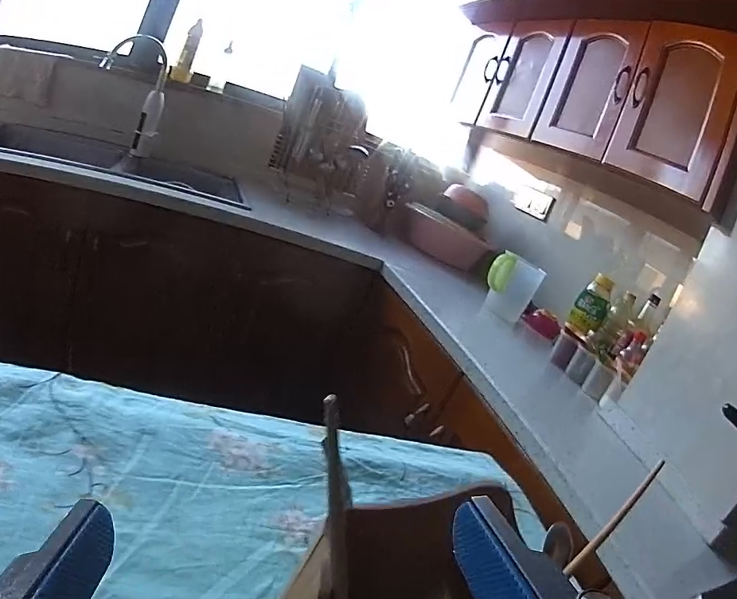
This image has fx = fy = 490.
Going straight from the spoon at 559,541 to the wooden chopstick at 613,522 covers thirty-six millimetres.
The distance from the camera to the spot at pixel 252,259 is one thousand one hundred twenty-two millimetres.
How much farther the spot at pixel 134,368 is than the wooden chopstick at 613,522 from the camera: eight hundred ninety-six millimetres.
